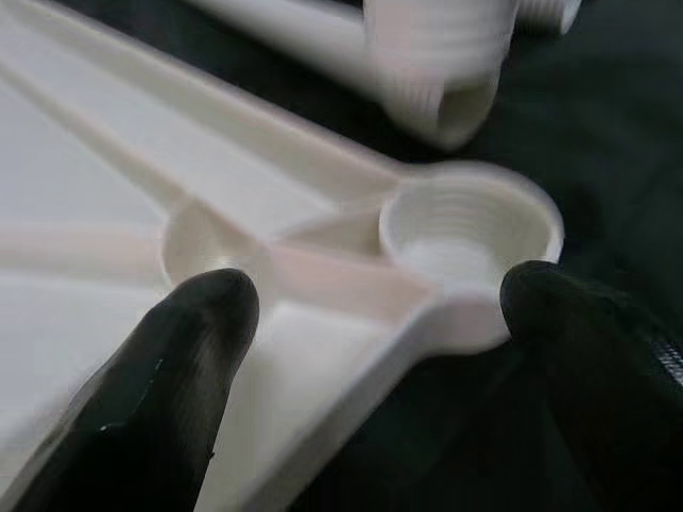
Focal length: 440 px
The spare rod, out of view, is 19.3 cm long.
Q: Is the spot at column 551, row 227 farther from the camera than the spot at column 51, row 118?
A: no
Q: how much further back is the spot at column 236, row 140 compared to the spot at column 340, row 348
Measure in mm. Digits only.
A: 77
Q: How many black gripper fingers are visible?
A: Two
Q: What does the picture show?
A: Two black gripper fingers are near a white plastic piece with a round threaded socket at its corner, with white threaded tubes behind it on a dark surface.
Q: So is the socket at column 470, row 229 further from the camera than 200 millimeters, would you say?
A: no
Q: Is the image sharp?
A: No, it looks soft and blurry, especially toward the top.
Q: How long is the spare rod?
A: 19.3 cm
Q: Depth of the spot at column 128, row 82 from the viewer in mm? Digits only.
A: 231
